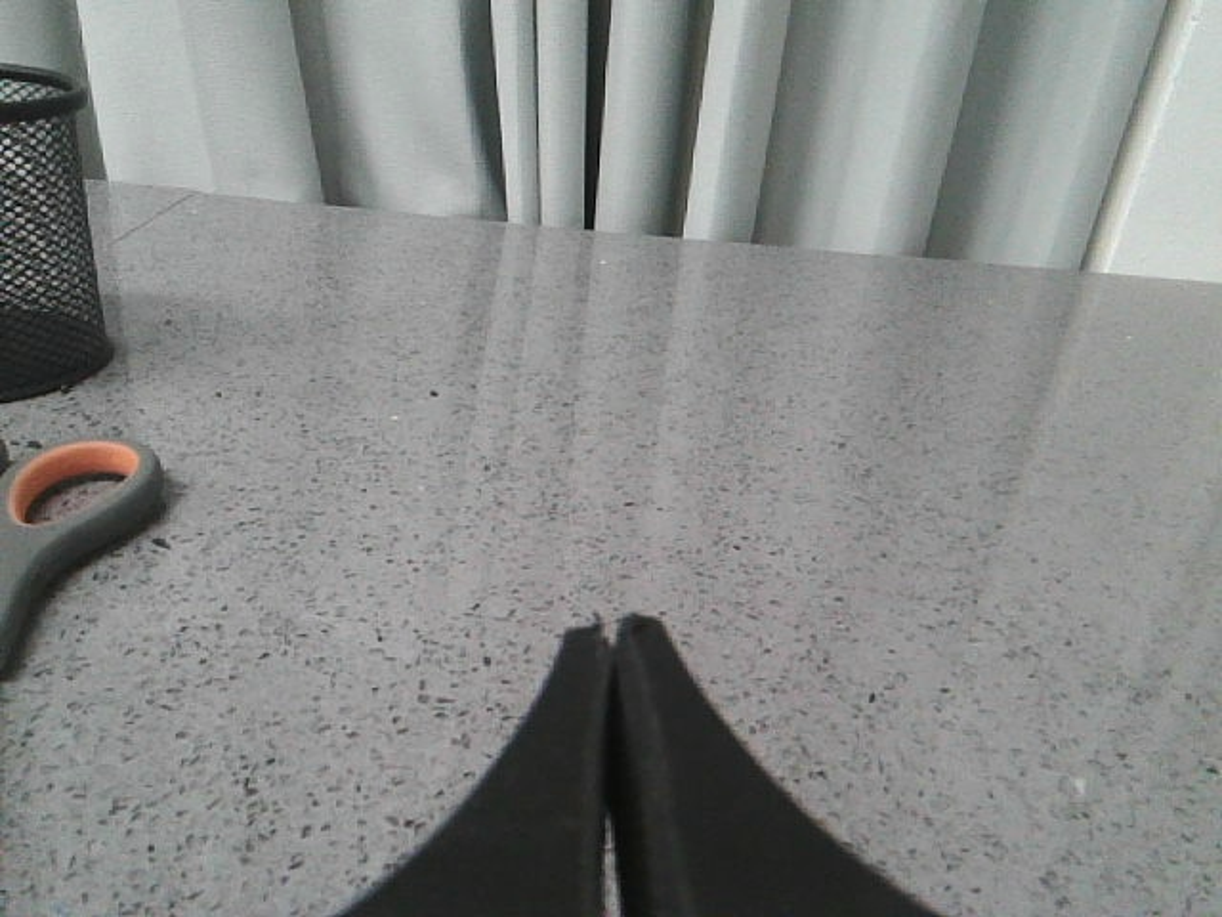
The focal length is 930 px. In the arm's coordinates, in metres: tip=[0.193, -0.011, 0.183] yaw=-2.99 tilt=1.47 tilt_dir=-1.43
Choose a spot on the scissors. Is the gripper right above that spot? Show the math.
Scissors: at (35, 549)
Going straight down, the gripper lands: below the image
Error right in the image ≈ -0.140 m
Error up in the image ≈ 0.109 m
Image right, in the arm's axes = (cos(yaw), sin(yaw)) = (cos(-2.99), sin(-2.99)) = (-0.989, -0.151)
Image up, in the arm's axes = (-sin(yaw), cos(yaw)) = (0.151, -0.989)
Move = error right × image right + error up × image up = -0.140 × (-0.989, -0.151) + 0.109 × (0.151, -0.989) = (0.155, -0.087) m
New position = tip + move = (0.193, -0.011) + (0.155, -0.087) = (0.348, -0.098) m
Length of the move = √(0.155² + (-0.087)²) = 0.178 m
Lined up (within 0.02 m)? 0.178 ≥ 0.02, so no
